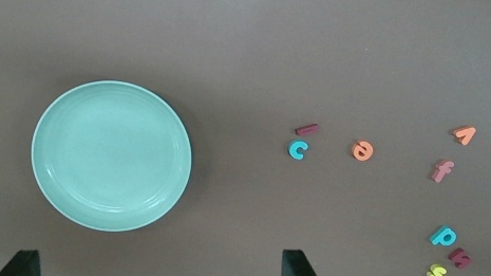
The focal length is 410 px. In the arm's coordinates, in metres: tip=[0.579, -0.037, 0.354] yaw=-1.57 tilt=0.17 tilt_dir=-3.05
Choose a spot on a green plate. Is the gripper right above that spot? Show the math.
Green plate: pixel (111, 146)
Spot straight below the gripper: (174, 81)
Gap right in the image ≈ -0.083 m
Gap up in the image ≈ -0.081 m
Image right, in the arm's axes = (cos(yaw), sin(yaw)) = (cos(-1.57), sin(-1.57)) = (0.001, -1.000)
Image up, in the arm's axes = (-sin(yaw), cos(yaw)) = (1.000, 0.001)
Move = gap right × image right + gap up × image up = -0.083 × (0.001, -1.000) + (-0.081) × (1.000, 0.001) = (-0.081, 0.083) m
New position = tip + move = (0.579, -0.037) + (-0.081, 0.083) = (0.498, 0.046) m
Distance to move = √((-0.081)² + 0.083²) = 0.116 m
Lined up (within 0.02 m)? 0.116 ≥ 0.02, so no
